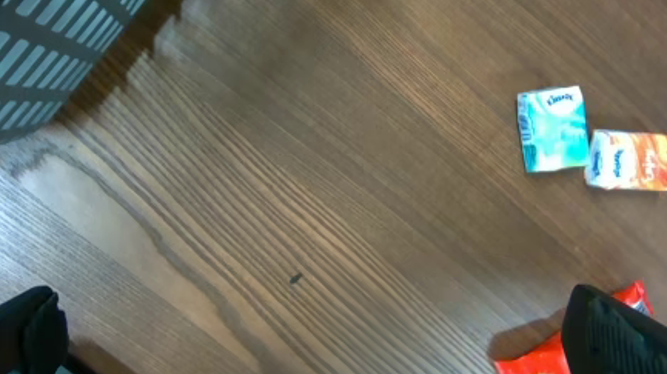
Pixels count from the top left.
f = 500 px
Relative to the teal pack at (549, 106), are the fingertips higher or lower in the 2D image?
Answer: lower
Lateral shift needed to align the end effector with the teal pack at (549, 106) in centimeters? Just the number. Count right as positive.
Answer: 20.5
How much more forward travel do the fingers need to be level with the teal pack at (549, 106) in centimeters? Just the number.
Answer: 33.5
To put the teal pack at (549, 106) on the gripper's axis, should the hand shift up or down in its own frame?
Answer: down
